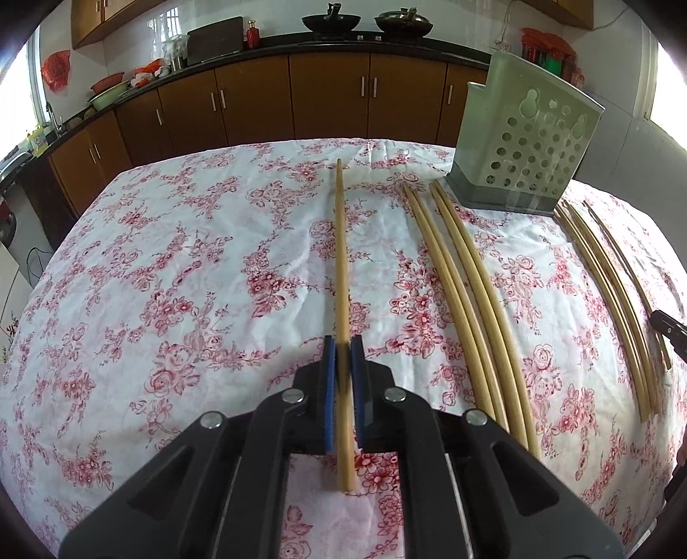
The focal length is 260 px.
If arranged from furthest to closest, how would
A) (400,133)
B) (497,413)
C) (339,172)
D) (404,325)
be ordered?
(400,133) > (339,172) > (404,325) > (497,413)

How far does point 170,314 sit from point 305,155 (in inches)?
8.45

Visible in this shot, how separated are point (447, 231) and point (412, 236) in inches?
1.22

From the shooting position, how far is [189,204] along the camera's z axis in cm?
21.4

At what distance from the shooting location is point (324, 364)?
0.092 metres

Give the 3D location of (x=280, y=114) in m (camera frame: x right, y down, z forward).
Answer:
(-0.311, -0.836, 1.112)

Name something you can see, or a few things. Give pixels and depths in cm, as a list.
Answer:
- perforated holder (526,142): 15.5 cm
- loose pairs (468,301): 14.3 cm
- floral tablecloth (172,258): 16.9 cm

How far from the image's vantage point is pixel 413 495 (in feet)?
0.126

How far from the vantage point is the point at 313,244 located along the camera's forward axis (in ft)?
0.582

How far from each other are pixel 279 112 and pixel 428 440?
4.631ft

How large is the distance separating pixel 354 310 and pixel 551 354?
130 mm

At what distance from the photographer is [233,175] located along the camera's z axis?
244 mm

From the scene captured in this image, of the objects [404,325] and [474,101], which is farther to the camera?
[474,101]

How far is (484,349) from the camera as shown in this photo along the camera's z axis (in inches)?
4.88

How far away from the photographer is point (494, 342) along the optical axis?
127mm

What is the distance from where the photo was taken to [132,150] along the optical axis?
1130 millimetres

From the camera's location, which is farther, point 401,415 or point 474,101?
point 474,101

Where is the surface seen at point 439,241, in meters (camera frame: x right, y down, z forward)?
(0.068, -0.027, 0.176)
